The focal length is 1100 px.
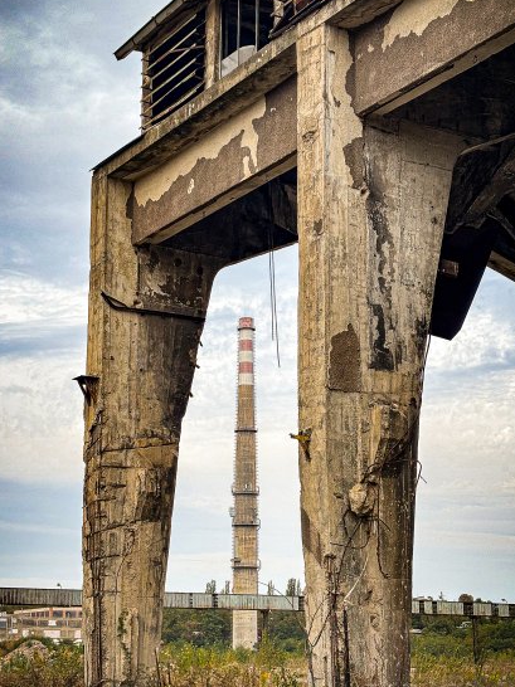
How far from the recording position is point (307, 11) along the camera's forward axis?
1118 cm

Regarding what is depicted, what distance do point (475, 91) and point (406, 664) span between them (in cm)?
554

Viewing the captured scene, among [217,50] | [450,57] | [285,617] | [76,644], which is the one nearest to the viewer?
[450,57]

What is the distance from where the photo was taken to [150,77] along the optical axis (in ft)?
48.3

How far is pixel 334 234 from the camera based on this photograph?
33.0ft

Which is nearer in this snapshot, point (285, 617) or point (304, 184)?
point (304, 184)

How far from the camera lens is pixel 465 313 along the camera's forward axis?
44.1 ft

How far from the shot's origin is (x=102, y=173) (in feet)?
47.9

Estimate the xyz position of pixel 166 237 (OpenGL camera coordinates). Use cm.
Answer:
(-118, 138, -1421)

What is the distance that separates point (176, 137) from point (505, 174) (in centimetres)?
401

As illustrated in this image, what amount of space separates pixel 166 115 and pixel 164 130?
1092 millimetres

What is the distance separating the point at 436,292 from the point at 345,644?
5.36 m

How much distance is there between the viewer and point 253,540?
4268 centimetres

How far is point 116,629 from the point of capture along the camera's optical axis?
13.3 m

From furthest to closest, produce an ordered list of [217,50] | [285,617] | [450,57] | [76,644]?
1. [285,617]
2. [76,644]
3. [217,50]
4. [450,57]

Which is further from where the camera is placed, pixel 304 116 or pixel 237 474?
pixel 237 474

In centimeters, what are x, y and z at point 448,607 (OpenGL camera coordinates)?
(365, -503, -2087)

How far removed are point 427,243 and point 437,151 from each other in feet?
3.12

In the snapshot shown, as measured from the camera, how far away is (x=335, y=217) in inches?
397

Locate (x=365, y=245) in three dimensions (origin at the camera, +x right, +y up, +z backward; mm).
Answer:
(1005, 906, -10162)

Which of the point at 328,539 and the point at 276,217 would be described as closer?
the point at 328,539

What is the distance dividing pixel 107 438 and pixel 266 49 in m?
5.22

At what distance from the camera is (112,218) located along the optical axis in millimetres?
14361
